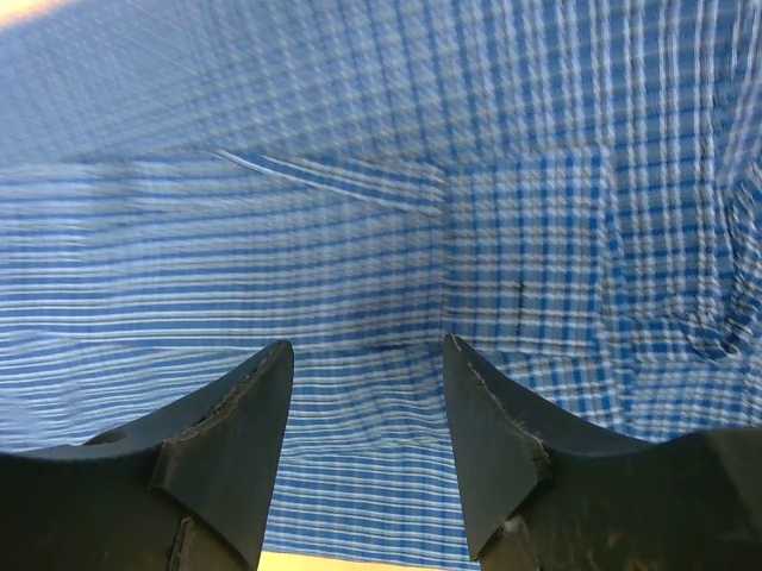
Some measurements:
Q: lateral offset of the cloth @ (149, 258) from the end effector's fingertips.
A: left by 0.090 m
Q: If the hand keeps moving straight where it points, how far until the fingertips are level with the cloth?
A: ~0.052 m
